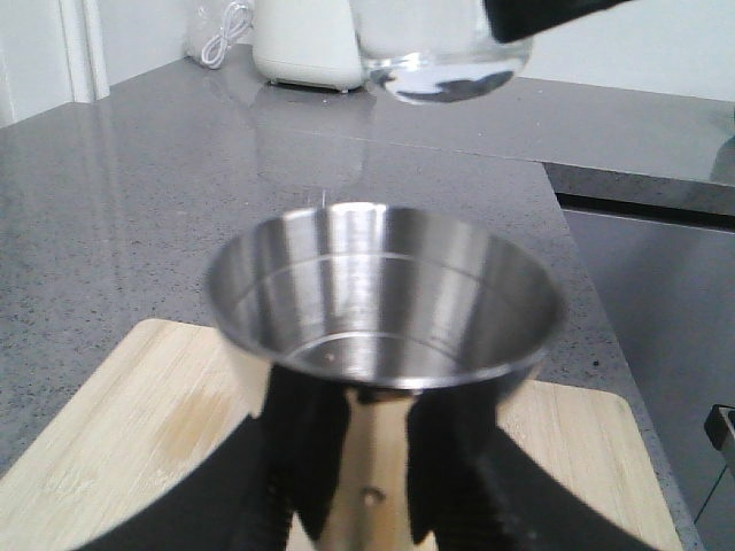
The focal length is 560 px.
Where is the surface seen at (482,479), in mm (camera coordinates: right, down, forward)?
(16, 31, 79)

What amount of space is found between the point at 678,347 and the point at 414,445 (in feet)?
2.914

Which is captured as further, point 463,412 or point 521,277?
point 521,277

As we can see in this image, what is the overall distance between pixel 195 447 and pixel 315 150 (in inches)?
18.78

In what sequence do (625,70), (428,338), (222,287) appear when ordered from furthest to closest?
(625,70) > (428,338) > (222,287)

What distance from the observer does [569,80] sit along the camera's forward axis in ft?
3.974

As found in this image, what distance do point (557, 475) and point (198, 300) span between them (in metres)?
0.247

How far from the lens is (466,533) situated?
8.2cm

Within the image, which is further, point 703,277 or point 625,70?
point 625,70

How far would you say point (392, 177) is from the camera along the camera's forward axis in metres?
0.624

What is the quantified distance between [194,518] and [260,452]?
0.016 m

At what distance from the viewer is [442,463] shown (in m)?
0.078

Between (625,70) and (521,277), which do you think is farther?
(625,70)

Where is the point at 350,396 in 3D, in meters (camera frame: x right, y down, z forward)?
(-0.002, 0.017, 0.067)

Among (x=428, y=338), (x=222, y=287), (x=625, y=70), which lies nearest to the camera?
(x=222, y=287)

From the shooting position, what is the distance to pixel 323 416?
0.071m

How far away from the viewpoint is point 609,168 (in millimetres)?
723

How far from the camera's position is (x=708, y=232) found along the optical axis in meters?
0.744

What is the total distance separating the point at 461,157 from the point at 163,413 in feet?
1.717

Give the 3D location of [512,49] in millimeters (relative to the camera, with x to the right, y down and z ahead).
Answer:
(33, -46, 129)

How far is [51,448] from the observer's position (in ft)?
0.806

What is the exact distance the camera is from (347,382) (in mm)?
66

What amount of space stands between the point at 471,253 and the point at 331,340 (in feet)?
0.123
